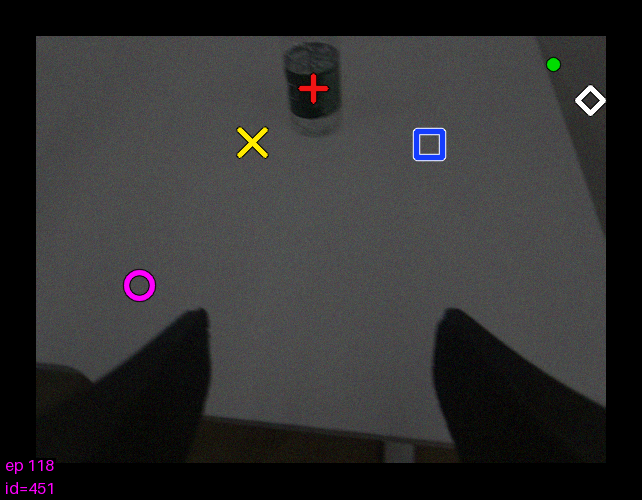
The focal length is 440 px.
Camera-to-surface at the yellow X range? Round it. 49cm
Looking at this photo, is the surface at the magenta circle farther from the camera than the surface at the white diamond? no
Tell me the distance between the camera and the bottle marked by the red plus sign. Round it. 44cm
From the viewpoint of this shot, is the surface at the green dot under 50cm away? no
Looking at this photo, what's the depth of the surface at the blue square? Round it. 48cm
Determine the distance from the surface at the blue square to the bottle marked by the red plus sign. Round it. 14cm
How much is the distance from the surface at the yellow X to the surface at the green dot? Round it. 52cm
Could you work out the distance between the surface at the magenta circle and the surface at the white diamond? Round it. 76cm
